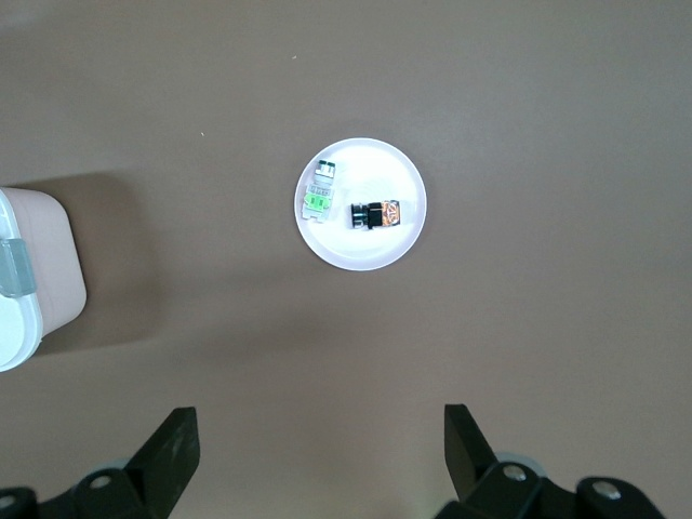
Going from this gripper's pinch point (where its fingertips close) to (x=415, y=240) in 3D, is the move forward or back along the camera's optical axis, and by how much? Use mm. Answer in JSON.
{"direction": "forward", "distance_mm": 430}

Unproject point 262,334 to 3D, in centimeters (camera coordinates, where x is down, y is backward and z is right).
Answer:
(11.1, -63.5, -13.1)

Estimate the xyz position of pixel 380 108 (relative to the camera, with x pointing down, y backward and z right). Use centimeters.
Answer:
(-21.3, -58.3, 4.4)

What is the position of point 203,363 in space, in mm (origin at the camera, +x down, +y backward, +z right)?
(158, -643, -223)

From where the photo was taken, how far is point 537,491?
0.321 ft

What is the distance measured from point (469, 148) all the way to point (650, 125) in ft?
0.83

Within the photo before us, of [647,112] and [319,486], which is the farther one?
[319,486]

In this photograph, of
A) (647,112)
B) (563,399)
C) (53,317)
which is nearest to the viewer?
(53,317)

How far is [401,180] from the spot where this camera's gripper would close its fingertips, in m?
0.47

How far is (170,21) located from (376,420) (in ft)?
2.14

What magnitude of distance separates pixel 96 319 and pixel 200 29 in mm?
451

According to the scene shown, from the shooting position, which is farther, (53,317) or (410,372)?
(410,372)

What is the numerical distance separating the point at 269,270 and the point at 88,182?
11.57 inches

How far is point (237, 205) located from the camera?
0.61m

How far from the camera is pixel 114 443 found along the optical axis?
0.67 m

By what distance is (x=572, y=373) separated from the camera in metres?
0.64

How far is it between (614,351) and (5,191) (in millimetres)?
854

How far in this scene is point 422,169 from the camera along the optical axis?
595 millimetres

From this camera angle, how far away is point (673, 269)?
609 mm

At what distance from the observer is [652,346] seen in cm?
62.7

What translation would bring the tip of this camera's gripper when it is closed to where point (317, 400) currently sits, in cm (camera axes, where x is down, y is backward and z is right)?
(15.7, -48.5, -3.7)

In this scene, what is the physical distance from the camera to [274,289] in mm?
624

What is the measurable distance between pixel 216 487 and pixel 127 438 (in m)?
0.16

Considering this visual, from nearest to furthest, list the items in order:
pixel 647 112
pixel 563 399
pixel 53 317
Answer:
pixel 53 317 → pixel 647 112 → pixel 563 399

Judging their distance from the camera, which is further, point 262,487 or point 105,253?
point 262,487

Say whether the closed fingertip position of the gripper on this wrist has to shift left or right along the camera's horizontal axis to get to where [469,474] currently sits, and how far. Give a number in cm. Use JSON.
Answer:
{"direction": "right", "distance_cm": 4.5}

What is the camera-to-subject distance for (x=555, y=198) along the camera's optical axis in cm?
59.7
